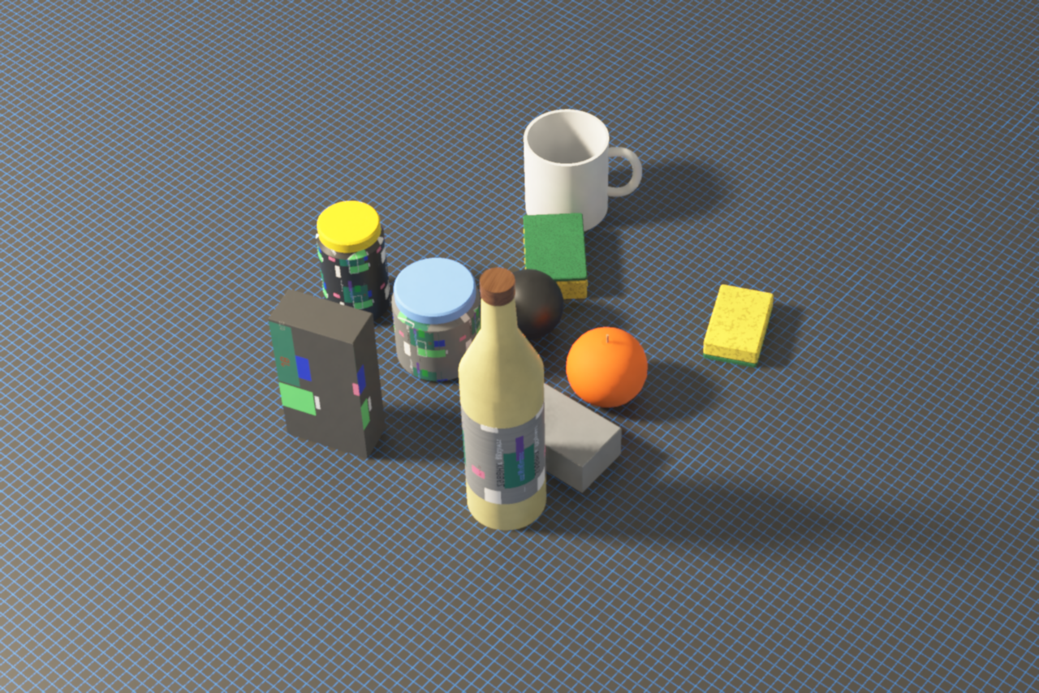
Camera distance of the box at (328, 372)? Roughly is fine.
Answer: It's about 1.9 m away.
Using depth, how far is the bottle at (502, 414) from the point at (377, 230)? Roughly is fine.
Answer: My estimate is 0.3 m.
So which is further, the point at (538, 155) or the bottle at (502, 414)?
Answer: the point at (538, 155)
